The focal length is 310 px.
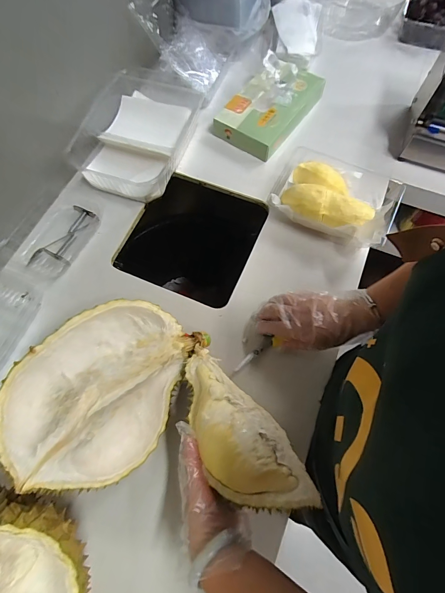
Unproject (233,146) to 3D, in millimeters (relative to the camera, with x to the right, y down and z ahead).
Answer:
(24, -329, 681)

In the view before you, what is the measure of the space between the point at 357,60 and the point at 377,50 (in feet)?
0.24

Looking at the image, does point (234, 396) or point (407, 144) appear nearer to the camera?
point (234, 396)

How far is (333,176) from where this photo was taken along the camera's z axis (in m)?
0.59

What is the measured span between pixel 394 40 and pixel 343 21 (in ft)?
0.47

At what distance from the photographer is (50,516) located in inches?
12.91

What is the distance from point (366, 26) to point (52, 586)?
1.28 m

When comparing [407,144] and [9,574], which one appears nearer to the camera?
[9,574]

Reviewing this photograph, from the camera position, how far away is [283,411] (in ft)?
1.57

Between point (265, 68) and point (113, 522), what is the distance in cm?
87.3

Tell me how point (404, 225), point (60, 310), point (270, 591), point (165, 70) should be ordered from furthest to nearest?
1. point (404, 225)
2. point (165, 70)
3. point (60, 310)
4. point (270, 591)

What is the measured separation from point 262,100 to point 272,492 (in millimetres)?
721

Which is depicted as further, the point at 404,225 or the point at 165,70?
the point at 404,225

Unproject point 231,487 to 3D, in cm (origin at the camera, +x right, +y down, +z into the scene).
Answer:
(1.0, 22.0, 35.8)

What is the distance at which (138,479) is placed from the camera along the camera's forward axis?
48.1 centimetres

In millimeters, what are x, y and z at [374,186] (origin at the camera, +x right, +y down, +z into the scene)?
(294, -212, 598)

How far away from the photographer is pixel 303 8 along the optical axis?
75.0 centimetres

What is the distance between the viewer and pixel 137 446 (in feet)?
1.40

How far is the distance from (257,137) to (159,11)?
0.34 metres

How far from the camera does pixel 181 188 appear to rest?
84.1 cm

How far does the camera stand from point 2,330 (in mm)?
522

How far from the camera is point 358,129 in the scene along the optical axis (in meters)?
0.70

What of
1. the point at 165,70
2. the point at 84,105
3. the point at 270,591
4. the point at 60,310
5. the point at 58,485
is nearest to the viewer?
the point at 270,591
